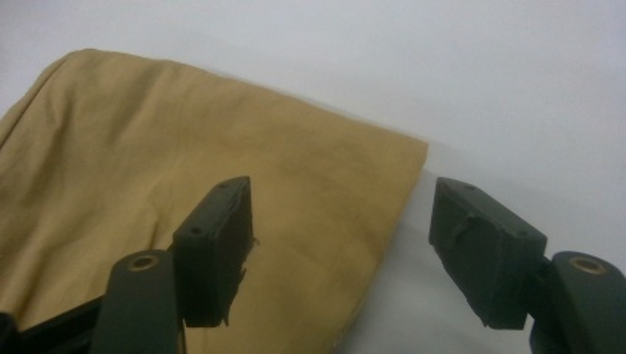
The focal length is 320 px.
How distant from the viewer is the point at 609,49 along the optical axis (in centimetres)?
14.5

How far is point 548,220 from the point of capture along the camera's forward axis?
12.3 centimetres

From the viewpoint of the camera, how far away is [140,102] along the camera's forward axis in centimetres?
15.9

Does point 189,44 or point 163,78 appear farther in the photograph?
point 189,44

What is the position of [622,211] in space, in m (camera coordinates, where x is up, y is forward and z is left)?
(-0.013, 0.120, -0.116)

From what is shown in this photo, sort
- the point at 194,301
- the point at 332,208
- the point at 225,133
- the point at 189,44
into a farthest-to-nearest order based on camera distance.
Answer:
the point at 189,44 → the point at 225,133 → the point at 332,208 → the point at 194,301

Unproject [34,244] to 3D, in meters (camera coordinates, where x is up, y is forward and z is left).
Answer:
(-0.028, 0.133, 0.116)

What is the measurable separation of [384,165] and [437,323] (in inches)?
2.57

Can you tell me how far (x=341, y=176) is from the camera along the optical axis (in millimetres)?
101

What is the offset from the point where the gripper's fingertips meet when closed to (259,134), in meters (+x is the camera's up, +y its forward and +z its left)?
(0.025, 0.027, 0.032)

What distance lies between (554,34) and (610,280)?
5.66 inches

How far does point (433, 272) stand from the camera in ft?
0.408

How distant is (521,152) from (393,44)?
0.083 meters

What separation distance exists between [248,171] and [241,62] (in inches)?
3.40

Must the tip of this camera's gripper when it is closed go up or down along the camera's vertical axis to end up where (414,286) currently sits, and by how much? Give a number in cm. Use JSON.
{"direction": "down", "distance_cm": 3.6}

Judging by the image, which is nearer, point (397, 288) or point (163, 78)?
point (397, 288)

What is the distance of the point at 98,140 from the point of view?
15.9cm

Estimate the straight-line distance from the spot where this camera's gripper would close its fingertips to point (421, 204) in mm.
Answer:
44

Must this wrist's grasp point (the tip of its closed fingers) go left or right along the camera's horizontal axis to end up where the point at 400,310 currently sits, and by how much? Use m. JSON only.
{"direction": "right", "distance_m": 0.025}

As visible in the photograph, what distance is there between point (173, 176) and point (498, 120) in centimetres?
15.0

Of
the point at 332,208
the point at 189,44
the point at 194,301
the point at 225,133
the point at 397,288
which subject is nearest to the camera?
the point at 194,301

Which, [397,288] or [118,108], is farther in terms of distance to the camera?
[118,108]

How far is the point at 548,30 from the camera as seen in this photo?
0.155 m

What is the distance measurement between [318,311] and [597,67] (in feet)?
0.532

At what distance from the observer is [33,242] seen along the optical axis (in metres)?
0.136

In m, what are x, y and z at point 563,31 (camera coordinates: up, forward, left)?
(0.070, 0.153, -0.120)

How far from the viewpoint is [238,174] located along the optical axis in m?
0.131
